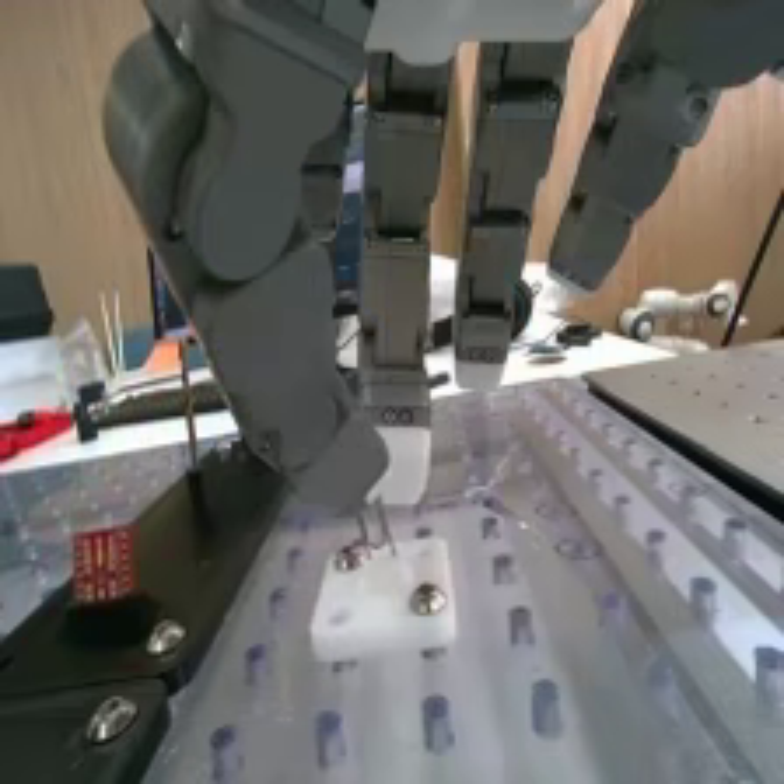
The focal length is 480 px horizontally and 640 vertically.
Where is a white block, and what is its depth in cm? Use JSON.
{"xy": [386, 617], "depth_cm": 13.0}
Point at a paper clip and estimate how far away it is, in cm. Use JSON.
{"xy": [365, 526], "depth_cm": 19.2}
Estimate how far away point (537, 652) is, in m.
0.120
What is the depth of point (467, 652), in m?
0.124
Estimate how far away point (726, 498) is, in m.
0.169
